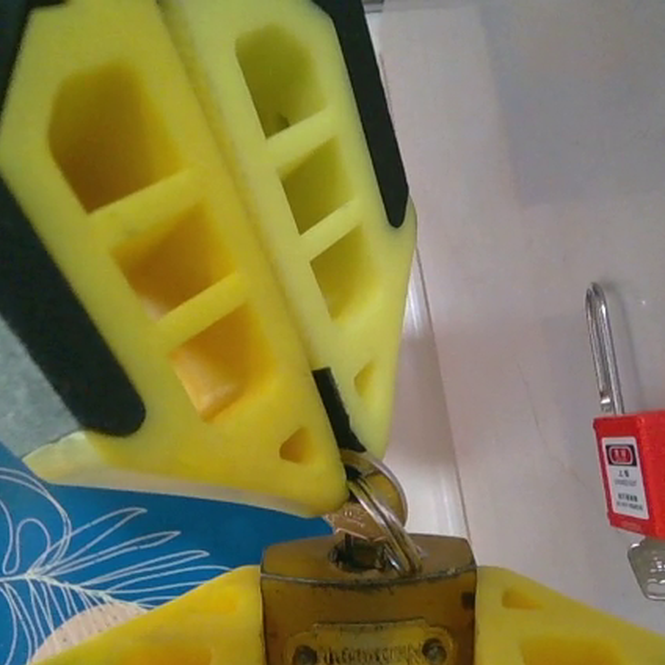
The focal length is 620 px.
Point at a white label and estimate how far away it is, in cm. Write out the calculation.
Location: (620, 455)
Edges: (616, 439), (632, 517)
Apparent size = sqrt((632 - 616)^2 + (517 - 439)^2) = 80 px
Real size ≈ 3.0 cm
Distance from the camera = focal length * real size / apparent size = 620 * 3.0 / 80 = 23.2 cm
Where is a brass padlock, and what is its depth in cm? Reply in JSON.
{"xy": [369, 646], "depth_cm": 7.9}
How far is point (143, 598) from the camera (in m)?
0.59
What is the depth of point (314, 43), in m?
0.07
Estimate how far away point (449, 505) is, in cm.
61.3
